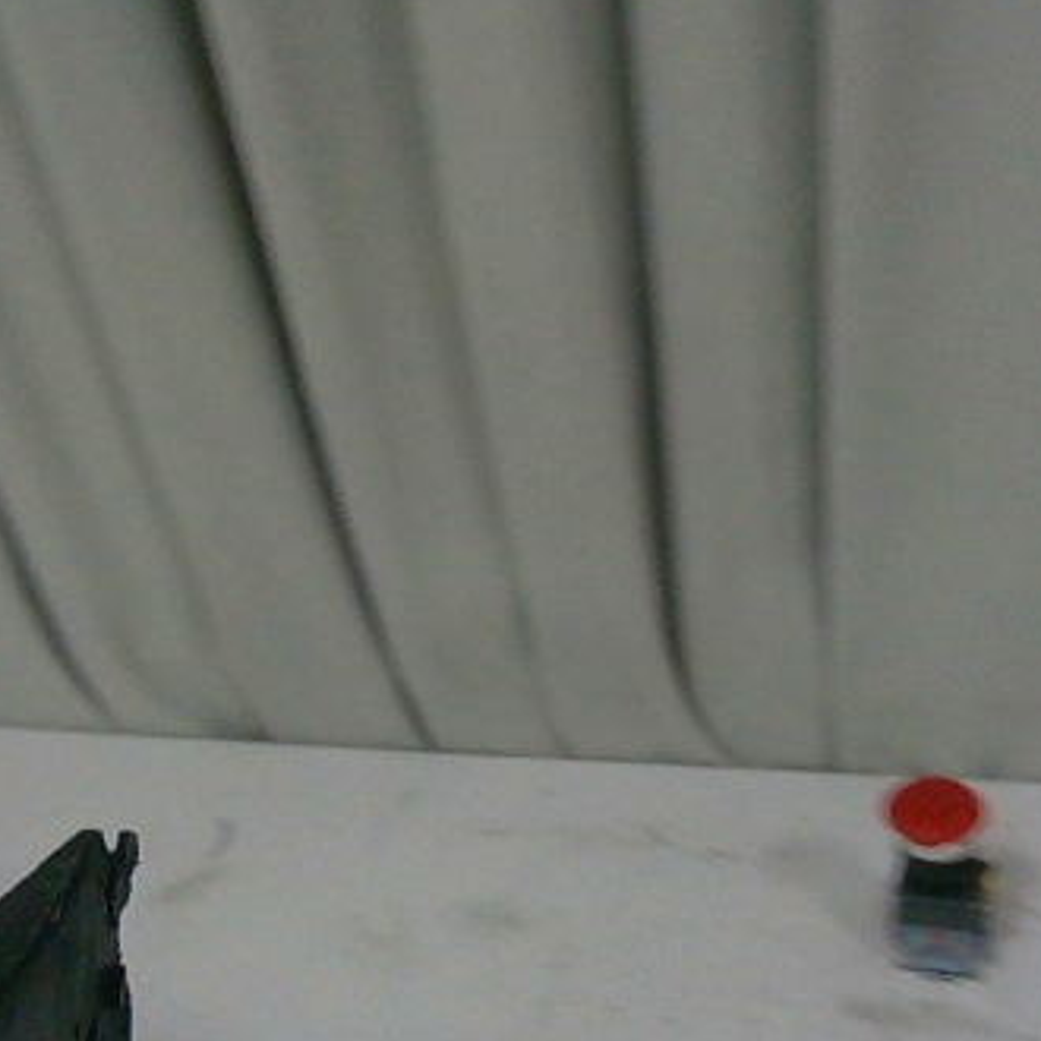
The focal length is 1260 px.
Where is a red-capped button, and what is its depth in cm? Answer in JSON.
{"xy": [932, 809], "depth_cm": 48.4}
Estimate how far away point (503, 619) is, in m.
0.64
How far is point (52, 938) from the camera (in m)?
0.09
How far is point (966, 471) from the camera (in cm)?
50.8
